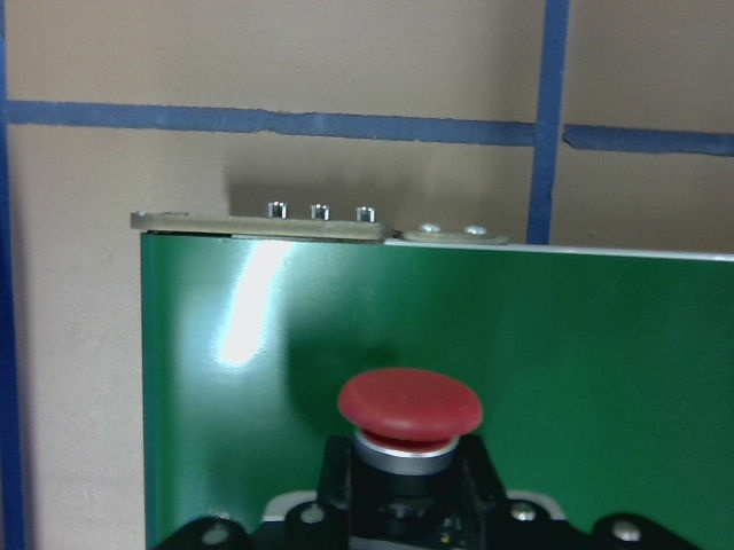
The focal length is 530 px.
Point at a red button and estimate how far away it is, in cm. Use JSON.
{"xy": [416, 407], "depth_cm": 14.6}
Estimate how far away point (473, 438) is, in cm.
15.6
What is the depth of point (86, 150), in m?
0.234
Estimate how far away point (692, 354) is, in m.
0.172
